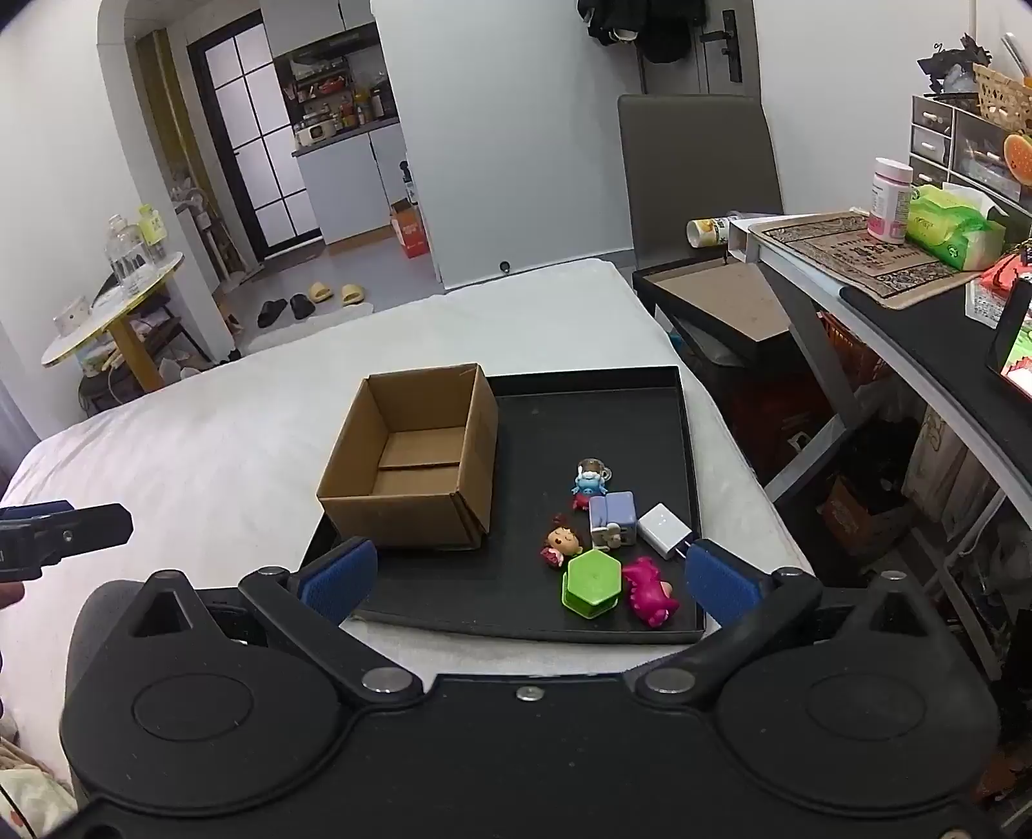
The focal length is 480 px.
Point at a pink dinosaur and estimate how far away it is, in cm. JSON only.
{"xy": [651, 591], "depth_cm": 39.0}
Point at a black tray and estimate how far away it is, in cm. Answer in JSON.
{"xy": [580, 414], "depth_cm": 60.6}
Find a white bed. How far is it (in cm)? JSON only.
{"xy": [193, 452], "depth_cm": 71.7}
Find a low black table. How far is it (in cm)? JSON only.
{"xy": [729, 297], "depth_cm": 80.9}
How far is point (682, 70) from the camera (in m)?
1.146
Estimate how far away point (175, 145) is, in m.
2.291
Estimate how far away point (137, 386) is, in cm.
131.7
